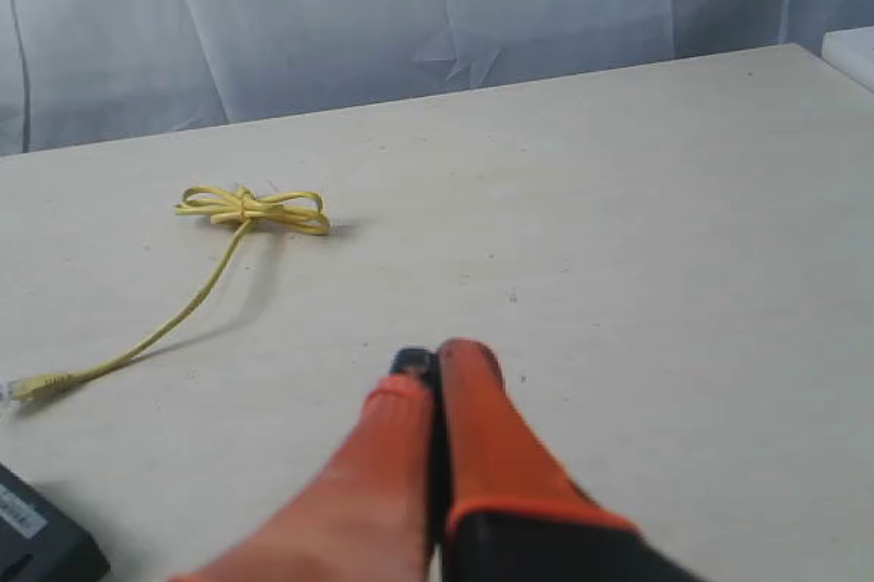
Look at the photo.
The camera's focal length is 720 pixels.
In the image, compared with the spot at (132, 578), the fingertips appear higher.
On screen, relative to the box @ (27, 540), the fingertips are higher.
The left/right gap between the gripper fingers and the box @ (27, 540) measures 16.7 centimetres left.
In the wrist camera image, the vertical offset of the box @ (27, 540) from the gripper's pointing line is 15.8 centimetres down.
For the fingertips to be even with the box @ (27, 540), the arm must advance 13.0 centimetres.
